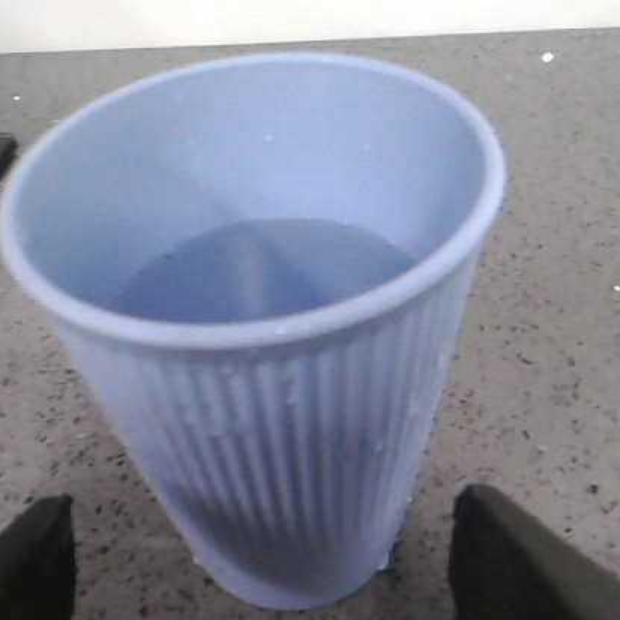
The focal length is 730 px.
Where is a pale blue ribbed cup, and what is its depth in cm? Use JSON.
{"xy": [273, 431], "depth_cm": 11.3}
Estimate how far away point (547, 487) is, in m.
0.195
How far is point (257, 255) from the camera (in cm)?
17.3
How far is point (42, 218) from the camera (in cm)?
12.9
